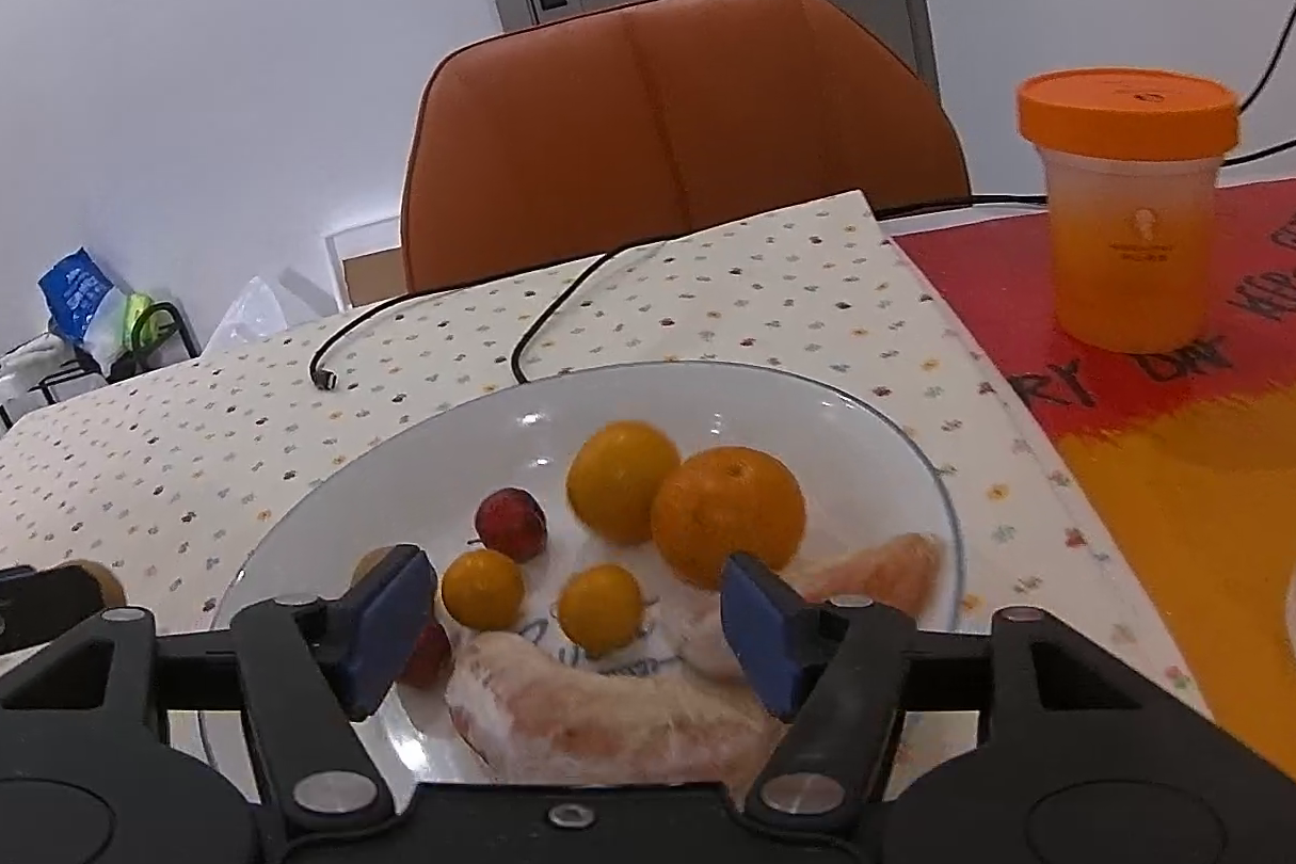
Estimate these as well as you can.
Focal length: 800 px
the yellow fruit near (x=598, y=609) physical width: 0.02 m
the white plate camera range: 0.21 m
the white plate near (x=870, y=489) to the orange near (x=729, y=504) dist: 0.04 m
